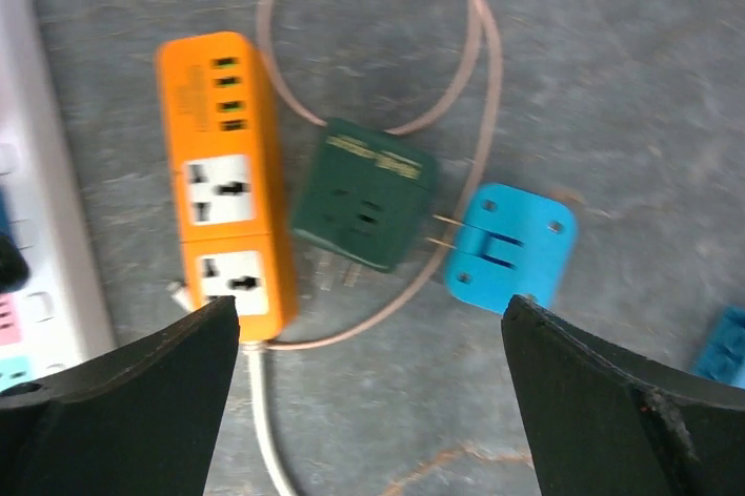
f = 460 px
Question: Cropping in from just one edge, from which edge, top or bottom, would the orange USB charger seen at (221, 136) survive longer than the white power strip seen at (54, 335)?
Answer: bottom

Question: Which side of the image centre has room free of the orange USB charger seen at (221, 136), left or right?
Answer: right

Question: In the camera view, does sliding the orange USB charger seen at (221, 136) away from the white power strip seen at (54, 335) mean moving it right or left?
Answer: right

